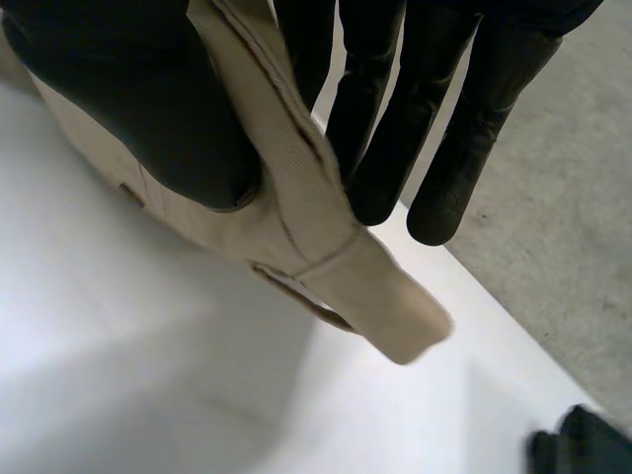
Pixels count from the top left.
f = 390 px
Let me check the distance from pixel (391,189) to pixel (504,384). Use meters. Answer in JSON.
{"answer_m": 0.373}
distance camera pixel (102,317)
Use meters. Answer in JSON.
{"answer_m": 0.197}
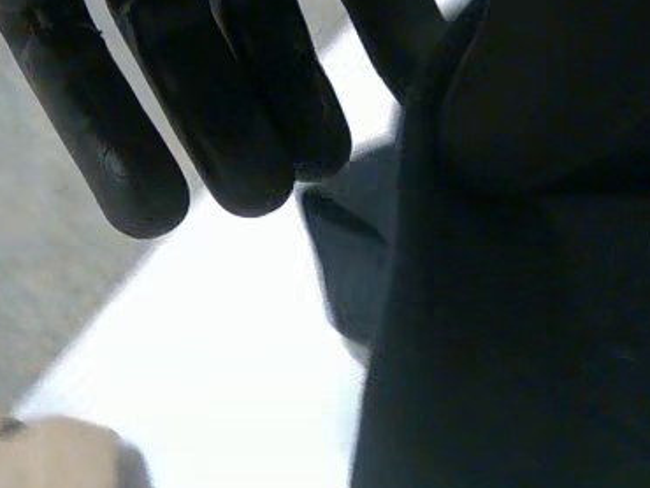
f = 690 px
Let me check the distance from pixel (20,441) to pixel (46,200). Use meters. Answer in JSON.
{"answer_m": 0.286}
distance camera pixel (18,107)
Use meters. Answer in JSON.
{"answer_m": 0.601}
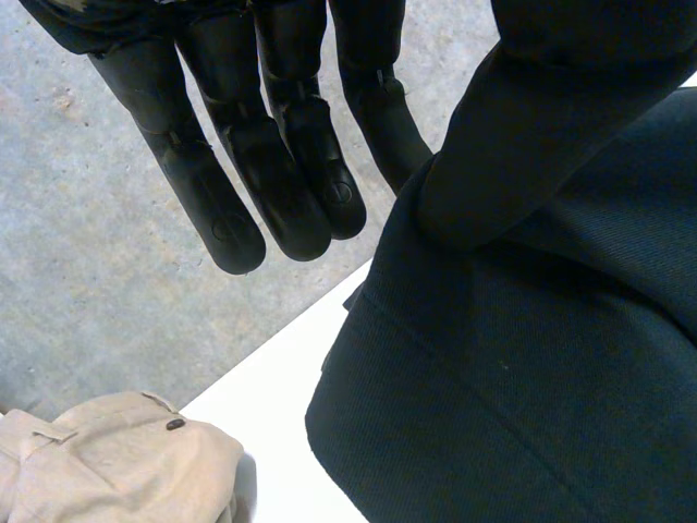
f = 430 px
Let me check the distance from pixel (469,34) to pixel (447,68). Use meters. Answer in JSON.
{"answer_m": 0.064}
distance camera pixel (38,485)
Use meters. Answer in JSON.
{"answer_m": 0.322}
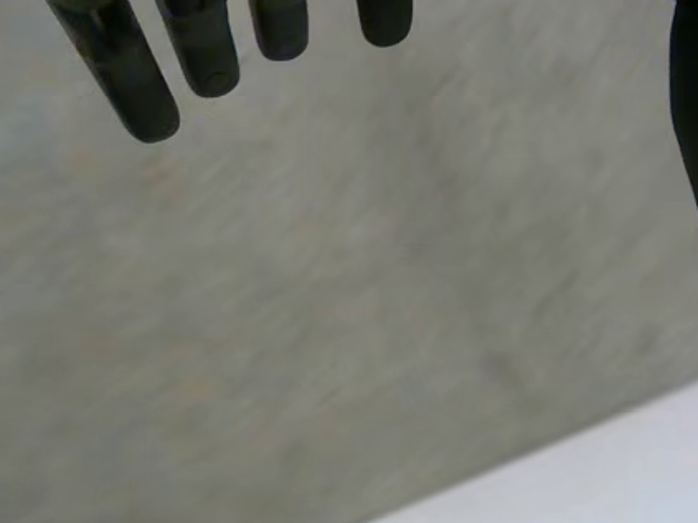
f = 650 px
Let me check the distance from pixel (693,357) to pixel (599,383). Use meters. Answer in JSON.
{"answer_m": 0.128}
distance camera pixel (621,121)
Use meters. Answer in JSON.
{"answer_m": 0.725}
